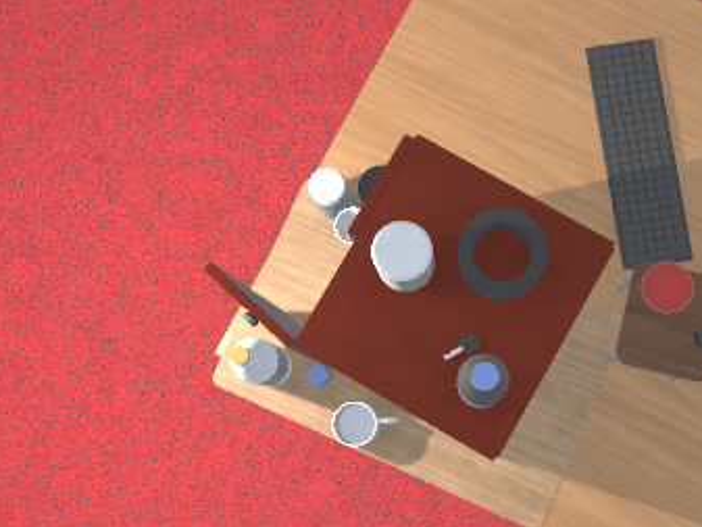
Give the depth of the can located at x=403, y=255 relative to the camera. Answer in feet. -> 4.3
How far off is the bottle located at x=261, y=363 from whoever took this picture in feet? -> 5.9
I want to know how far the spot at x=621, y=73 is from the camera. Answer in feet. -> 6.7
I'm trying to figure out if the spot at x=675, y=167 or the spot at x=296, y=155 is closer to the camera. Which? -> spot at x=675, y=167
